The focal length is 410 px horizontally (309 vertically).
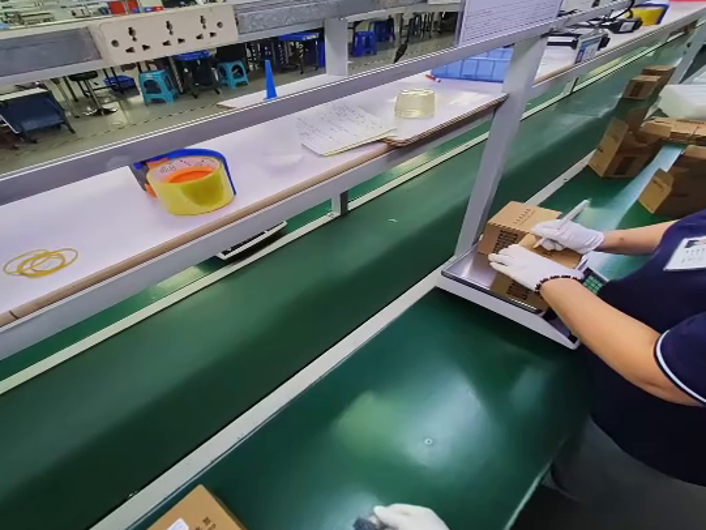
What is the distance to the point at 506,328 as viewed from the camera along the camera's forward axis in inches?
39.63

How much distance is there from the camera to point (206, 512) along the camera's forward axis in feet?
1.912

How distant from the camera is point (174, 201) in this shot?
1.470 feet

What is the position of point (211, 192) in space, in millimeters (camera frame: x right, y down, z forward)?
(-169, -115, 459)

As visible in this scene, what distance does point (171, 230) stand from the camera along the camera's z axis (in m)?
0.488

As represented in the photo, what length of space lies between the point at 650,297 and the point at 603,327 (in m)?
0.086

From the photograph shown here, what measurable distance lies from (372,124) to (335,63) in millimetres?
453

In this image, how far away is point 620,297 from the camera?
0.735 m

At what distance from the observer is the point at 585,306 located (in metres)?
0.692

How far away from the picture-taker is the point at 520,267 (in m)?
0.836

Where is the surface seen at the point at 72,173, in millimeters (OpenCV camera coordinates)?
(-187, -81, 243)

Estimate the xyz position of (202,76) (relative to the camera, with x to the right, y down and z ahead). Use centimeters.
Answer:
(-200.8, -335.7, 495.4)

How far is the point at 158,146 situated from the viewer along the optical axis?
282mm

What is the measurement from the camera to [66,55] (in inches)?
14.26
